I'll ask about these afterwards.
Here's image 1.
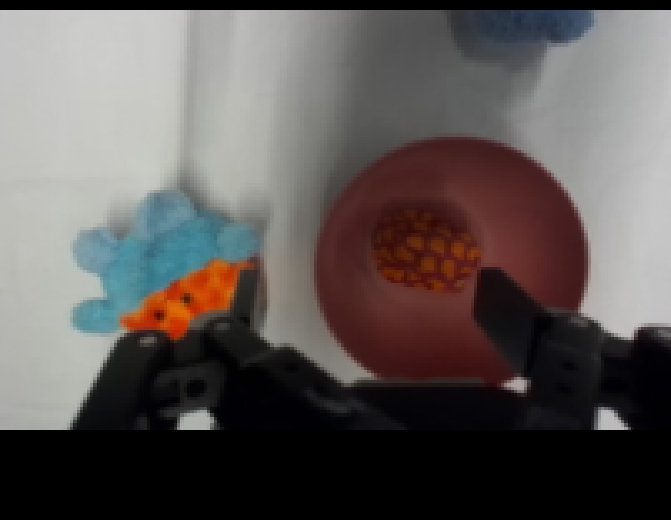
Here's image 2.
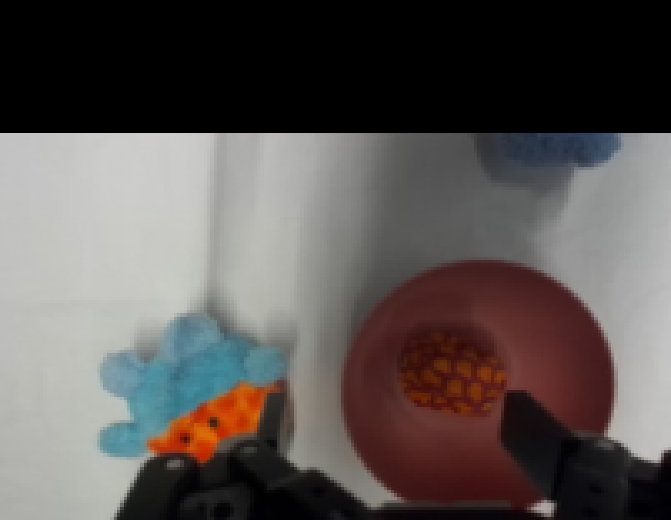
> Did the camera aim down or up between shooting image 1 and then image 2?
Up
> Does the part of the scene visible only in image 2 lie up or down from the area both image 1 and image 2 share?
Up
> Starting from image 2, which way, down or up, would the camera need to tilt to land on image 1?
Down
